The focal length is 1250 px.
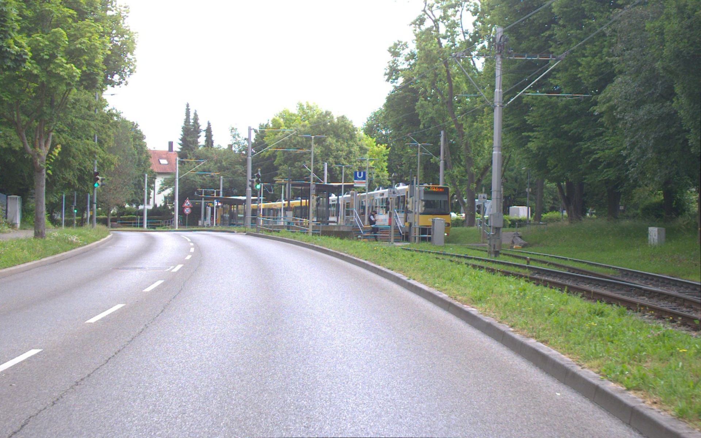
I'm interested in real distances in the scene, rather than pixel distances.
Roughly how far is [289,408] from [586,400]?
2.26 metres

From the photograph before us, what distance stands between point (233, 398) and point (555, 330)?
4.45 m

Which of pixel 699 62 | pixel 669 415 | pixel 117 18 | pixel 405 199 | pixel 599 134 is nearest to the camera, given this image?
pixel 669 415

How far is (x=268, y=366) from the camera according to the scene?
11557 millimetres

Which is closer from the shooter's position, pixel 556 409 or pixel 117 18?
pixel 556 409

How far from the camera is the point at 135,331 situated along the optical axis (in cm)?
1484

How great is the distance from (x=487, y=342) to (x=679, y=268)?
2332 cm

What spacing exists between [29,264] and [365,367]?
17236 mm

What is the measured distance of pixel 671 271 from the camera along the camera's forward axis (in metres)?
35.0

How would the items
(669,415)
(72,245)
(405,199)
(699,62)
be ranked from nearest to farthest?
(669,415) → (699,62) → (72,245) → (405,199)

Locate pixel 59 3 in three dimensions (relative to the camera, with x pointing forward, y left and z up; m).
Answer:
(36.97, 8.52, 6.21)

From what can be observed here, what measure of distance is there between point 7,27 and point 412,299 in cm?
978

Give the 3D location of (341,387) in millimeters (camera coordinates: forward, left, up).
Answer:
(10199, 56, -1400)

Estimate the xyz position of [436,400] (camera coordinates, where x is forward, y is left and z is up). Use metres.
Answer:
(9.48, -0.67, -1.40)

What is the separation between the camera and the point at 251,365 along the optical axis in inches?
456

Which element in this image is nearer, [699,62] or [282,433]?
[282,433]

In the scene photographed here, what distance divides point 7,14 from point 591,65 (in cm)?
3463

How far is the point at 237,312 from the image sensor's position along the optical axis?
17.1 metres

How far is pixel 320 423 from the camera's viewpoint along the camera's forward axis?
8.53 meters

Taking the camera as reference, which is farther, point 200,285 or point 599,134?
point 599,134

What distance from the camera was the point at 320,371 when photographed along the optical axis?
11.2 metres

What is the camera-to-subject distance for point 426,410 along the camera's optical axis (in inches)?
358

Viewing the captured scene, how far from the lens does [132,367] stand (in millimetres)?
11469
